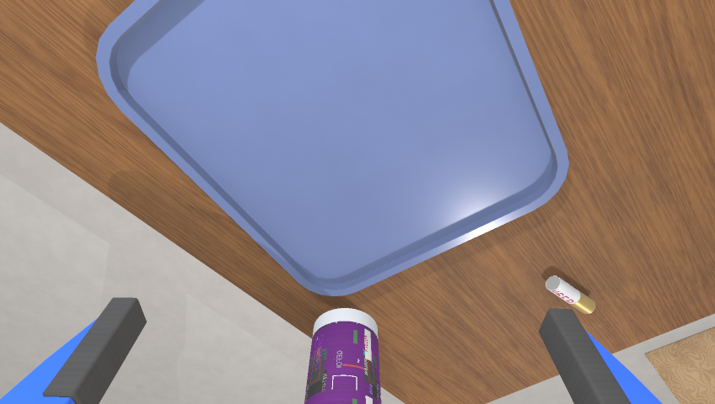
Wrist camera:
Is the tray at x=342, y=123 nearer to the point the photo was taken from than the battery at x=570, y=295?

Yes.

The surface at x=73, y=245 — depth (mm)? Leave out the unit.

1130

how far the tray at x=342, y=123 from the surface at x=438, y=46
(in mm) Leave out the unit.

75

